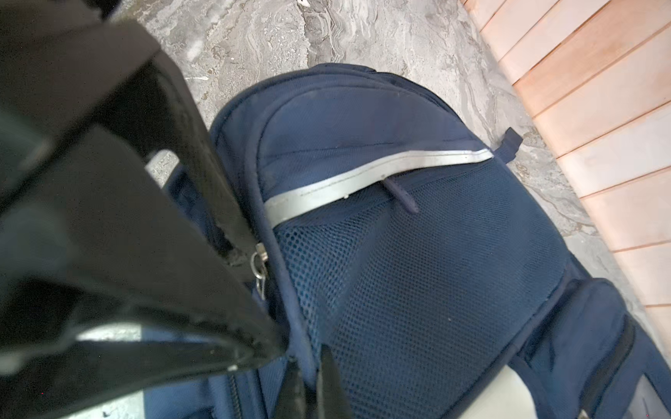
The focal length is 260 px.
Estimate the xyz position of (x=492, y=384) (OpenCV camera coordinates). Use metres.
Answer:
(0.077, 0.081, 0.137)

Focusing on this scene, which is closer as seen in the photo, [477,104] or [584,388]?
[584,388]

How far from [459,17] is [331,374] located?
0.58 m

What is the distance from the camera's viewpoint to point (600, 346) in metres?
0.18

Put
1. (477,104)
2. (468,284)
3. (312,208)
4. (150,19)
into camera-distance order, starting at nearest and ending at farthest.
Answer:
(312,208) < (468,284) < (150,19) < (477,104)

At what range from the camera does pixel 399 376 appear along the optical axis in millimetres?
108

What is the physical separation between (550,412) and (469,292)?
0.236ft

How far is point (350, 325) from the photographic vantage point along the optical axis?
0.10 metres

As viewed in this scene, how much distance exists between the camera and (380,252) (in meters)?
0.12

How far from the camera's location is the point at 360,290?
0.364 feet

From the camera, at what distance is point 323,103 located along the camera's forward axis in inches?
5.00

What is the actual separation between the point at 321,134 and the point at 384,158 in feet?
0.12

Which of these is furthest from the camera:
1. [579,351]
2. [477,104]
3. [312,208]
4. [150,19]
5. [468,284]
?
[477,104]

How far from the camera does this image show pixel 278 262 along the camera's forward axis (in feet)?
0.29

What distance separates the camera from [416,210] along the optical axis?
146 millimetres

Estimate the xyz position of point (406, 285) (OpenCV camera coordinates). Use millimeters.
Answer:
(33, 34, 127)

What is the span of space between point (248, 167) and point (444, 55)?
1.438 feet

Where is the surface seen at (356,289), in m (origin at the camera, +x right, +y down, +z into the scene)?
(0.008, 0.031, 0.110)

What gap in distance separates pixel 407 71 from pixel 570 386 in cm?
35.8

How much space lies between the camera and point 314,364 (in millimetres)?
80

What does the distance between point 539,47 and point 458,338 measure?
0.50m

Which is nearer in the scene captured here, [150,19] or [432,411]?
[432,411]

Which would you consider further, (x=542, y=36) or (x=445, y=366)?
(x=542, y=36)
